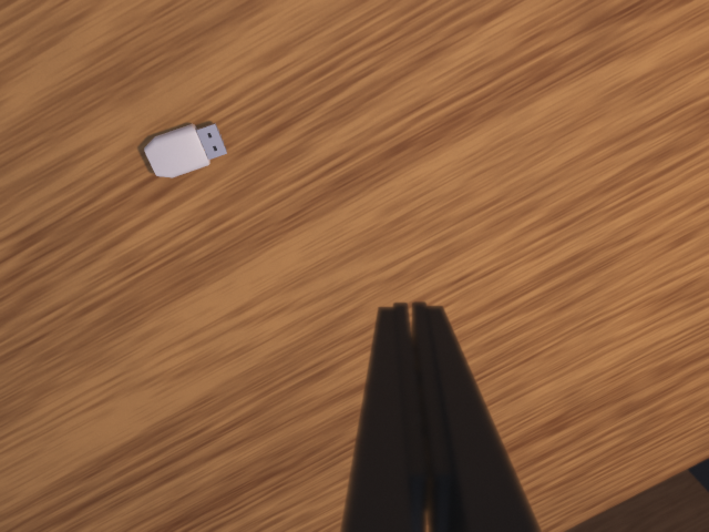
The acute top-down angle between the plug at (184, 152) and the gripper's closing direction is 14 degrees.
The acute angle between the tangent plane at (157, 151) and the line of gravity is 83 degrees.
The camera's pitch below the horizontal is 61 degrees.
